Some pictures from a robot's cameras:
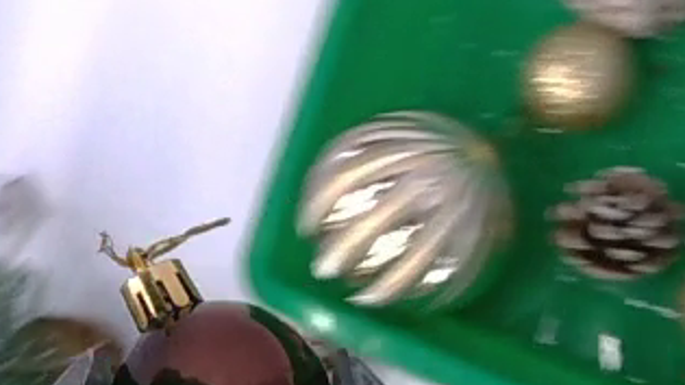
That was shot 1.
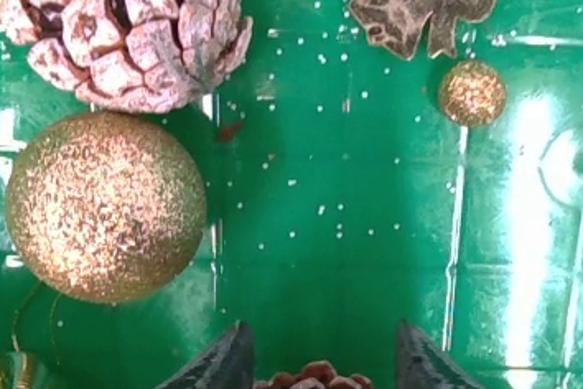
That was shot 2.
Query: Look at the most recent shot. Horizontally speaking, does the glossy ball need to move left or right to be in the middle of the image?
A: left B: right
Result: A
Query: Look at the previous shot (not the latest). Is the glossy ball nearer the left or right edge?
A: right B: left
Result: A
